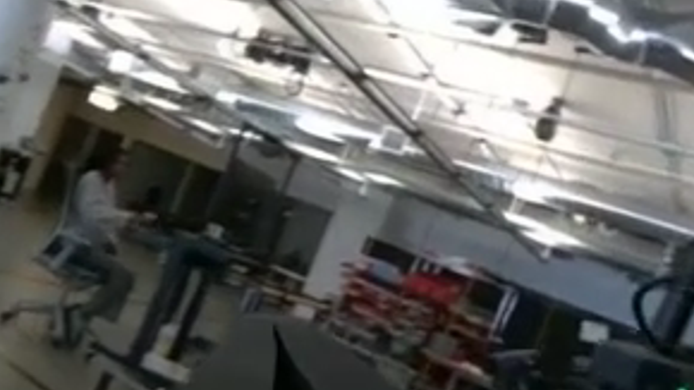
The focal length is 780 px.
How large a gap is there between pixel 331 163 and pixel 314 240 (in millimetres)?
551

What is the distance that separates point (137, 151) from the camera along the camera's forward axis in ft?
17.32

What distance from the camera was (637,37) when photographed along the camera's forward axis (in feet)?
11.64

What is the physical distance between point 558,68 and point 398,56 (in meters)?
0.99

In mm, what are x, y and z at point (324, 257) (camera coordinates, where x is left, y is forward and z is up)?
(171, 5270, -420)

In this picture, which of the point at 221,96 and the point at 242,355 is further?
the point at 221,96

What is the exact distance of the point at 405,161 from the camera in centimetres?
543.7

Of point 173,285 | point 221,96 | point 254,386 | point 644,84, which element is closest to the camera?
point 254,386

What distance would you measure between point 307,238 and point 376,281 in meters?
0.59

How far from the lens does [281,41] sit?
5335 millimetres

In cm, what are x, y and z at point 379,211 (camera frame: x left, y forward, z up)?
(-19.5, 541.0, -11.7)

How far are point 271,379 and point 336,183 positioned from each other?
5380 mm

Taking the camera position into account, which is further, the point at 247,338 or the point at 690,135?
the point at 690,135

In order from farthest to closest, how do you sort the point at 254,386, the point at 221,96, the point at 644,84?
the point at 221,96 → the point at 644,84 → the point at 254,386

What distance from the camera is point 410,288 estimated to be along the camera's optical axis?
196.55 inches

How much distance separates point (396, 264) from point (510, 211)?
0.87 m

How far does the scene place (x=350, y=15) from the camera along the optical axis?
500.2 centimetres

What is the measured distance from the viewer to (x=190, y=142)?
17.443ft

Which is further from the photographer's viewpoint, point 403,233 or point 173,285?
point 403,233

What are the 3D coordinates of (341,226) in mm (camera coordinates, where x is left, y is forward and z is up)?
(61, 5366, -214)

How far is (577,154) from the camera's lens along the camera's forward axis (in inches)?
207.20

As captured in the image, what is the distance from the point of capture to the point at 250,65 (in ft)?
17.76

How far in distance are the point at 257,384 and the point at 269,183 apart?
3.77 m
